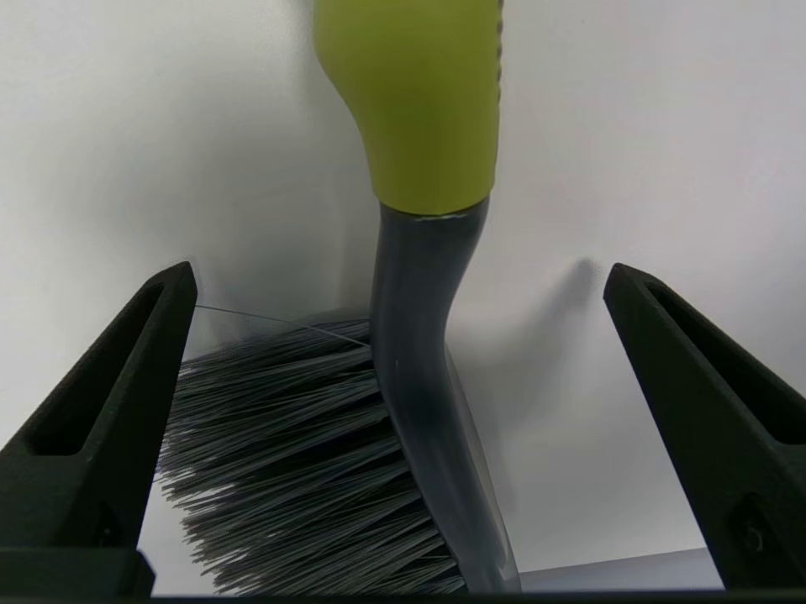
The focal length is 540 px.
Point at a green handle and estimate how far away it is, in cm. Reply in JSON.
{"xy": [406, 50], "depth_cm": 7.4}
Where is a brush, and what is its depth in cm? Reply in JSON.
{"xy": [323, 466], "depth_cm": 12.7}
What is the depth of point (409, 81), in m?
0.077
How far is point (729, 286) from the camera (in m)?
0.138
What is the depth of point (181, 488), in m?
0.131
